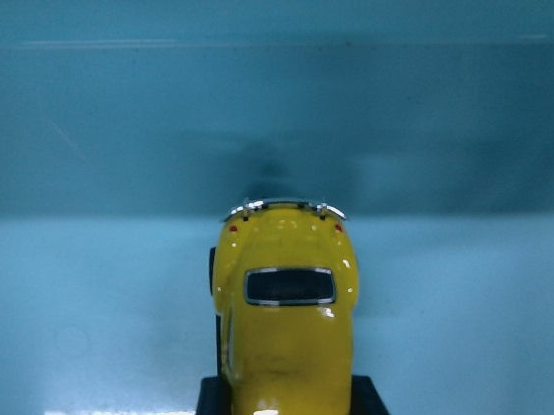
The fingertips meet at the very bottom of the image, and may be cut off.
Query: Distance and direction, both horizontal and vertical, from the gripper's aim to the car seen at (283, 261)?
1: left: 0 inches / up: 2 inches 2: left: 0 inches / down: 2 inches
Result: 1: left: 0 inches / up: 2 inches
Query: How far back from the lens is the car seen at (283, 261)?
1: 11 inches 2: 5 inches 3: 23 inches 4: 48 inches
Result: 2: 5 inches
